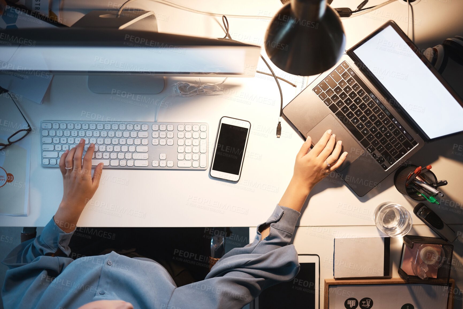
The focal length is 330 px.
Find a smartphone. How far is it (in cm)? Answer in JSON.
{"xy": [230, 148], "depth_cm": 82.2}
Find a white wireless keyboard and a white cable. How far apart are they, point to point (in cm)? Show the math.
White wireless keyboard: at (129, 144), depth: about 81.0 cm
White cable: at (193, 91), depth: about 83.1 cm
Gap across the image: about 20.5 cm
Depth gap = 83.1 - 81.0 = 2.1 cm
Total distance = sqrt(gap across the image^2 + depth gap^2) = sqrt(20.5^2 + 2.1^2) = 20.6 cm
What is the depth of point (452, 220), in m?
0.84
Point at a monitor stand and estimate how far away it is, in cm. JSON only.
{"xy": [124, 77], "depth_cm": 81.9}
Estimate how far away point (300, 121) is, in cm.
81.5
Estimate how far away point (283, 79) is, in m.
0.84
